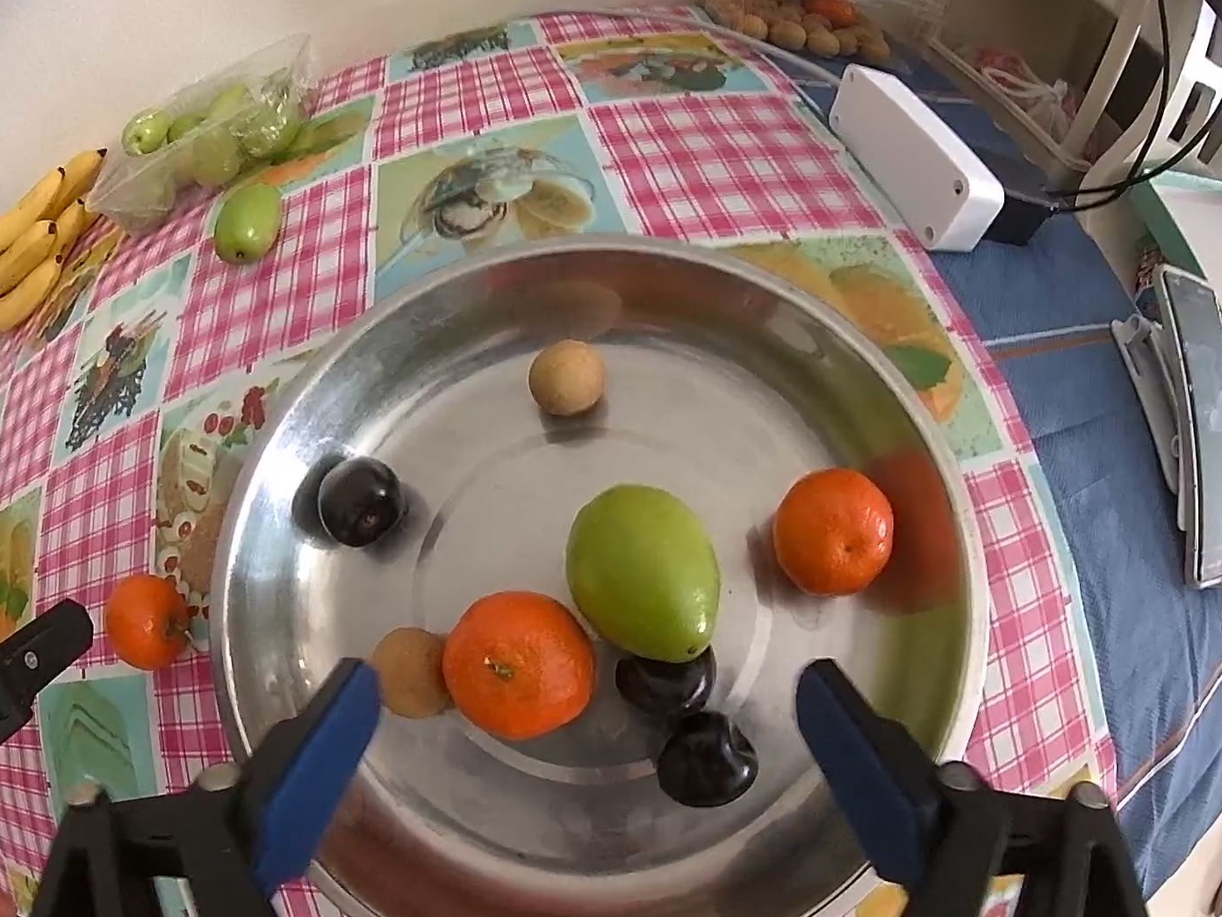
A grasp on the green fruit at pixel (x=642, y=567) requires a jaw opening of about 0.04m.
